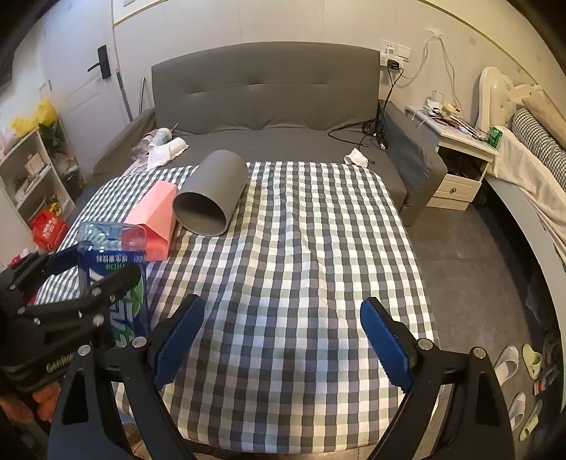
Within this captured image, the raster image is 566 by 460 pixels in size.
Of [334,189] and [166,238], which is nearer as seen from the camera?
[166,238]

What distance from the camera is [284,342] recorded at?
0.176m

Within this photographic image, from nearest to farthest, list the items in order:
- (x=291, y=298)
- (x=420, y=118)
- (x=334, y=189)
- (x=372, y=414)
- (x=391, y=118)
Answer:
(x=372, y=414), (x=291, y=298), (x=334, y=189), (x=391, y=118), (x=420, y=118)

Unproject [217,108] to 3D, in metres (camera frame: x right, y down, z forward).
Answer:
(-0.323, -0.633, 0.898)

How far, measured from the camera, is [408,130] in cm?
66.6

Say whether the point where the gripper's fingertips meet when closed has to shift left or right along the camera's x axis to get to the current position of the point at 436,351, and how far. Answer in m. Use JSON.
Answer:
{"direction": "right", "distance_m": 0.058}

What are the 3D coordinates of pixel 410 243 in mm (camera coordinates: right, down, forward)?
(163, 7, 246)

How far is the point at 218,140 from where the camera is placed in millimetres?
896

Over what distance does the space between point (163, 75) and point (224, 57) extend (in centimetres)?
34.9

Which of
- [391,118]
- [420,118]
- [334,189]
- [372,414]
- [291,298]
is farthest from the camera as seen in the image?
[420,118]

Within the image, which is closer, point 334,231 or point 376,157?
point 334,231

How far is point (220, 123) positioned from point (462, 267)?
4.538 feet

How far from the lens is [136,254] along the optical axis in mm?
147

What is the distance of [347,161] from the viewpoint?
2.342 ft

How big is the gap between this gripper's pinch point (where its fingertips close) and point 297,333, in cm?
7.2

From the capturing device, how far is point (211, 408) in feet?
0.439

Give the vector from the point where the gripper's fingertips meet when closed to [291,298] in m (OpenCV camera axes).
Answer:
(0.007, 0.022, 0.076)

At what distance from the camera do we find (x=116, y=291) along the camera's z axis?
0.352 ft

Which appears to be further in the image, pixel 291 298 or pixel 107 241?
pixel 291 298

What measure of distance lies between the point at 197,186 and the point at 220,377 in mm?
188

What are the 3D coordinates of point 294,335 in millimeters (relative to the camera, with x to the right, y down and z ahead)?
(10, 87, 180)

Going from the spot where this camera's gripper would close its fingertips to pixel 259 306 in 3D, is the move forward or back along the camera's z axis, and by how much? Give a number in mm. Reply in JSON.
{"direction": "forward", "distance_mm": 71}

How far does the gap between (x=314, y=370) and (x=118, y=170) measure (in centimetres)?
106.1

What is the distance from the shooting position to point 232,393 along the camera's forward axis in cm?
14.5

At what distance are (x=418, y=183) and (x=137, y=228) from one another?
0.762 metres

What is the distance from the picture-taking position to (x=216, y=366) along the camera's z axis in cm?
16.1

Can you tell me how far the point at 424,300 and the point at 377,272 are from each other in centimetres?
6.4
